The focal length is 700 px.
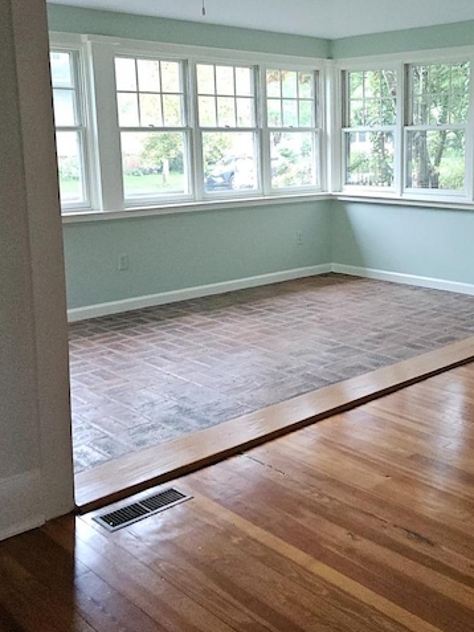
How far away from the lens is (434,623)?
1.95 meters

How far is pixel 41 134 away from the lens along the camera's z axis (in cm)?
236

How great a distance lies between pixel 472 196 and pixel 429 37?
1.51 metres

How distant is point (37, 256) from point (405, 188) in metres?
4.90

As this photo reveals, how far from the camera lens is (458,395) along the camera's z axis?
3596 millimetres

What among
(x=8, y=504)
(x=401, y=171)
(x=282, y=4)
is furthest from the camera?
(x=401, y=171)

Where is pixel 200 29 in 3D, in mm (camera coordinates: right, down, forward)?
(-321, -2523, 6054)

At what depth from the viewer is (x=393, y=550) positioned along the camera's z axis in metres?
2.30

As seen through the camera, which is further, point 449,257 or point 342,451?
point 449,257

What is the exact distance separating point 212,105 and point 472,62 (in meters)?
2.35

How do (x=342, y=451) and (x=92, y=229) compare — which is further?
(x=92, y=229)

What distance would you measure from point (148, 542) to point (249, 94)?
5057 mm

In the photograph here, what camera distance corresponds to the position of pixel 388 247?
6779 millimetres

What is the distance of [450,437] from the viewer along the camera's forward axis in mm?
3104

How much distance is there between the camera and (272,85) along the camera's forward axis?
6.74 meters

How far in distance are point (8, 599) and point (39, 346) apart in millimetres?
777

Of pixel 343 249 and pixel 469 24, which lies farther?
pixel 343 249

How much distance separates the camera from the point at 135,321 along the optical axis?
223 inches

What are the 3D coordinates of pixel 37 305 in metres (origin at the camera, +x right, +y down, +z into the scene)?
(-0.67, -0.04, 2.47)

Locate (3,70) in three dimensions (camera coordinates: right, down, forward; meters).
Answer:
(-0.74, -0.78, 2.25)

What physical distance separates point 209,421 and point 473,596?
1.69 m

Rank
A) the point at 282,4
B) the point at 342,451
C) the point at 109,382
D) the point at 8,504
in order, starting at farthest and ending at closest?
the point at 282,4, the point at 109,382, the point at 342,451, the point at 8,504

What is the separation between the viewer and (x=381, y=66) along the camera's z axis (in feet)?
21.5
